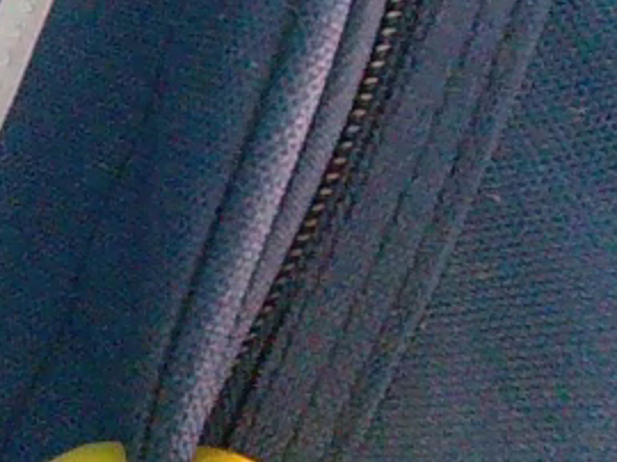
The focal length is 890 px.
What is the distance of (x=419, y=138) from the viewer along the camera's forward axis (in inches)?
3.99

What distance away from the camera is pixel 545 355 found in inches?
4.10

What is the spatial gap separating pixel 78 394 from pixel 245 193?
3.5 centimetres

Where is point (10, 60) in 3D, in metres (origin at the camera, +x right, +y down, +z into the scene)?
(-0.040, -0.023, 0.114)

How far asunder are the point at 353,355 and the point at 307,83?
0.031m

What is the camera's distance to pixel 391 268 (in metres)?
0.101

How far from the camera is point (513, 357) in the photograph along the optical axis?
0.104 meters

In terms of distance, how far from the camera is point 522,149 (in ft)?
0.351

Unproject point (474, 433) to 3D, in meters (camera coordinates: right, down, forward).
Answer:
(0.017, 0.022, 0.103)

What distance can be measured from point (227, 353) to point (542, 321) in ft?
0.123

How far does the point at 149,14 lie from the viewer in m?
0.106

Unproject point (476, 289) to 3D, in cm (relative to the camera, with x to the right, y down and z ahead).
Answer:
(1.8, 0.6, 10.5)

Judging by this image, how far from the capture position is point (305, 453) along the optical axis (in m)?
0.098

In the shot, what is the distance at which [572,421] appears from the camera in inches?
4.09

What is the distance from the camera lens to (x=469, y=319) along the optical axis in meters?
0.104

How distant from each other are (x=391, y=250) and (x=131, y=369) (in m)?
0.031

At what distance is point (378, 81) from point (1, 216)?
52mm
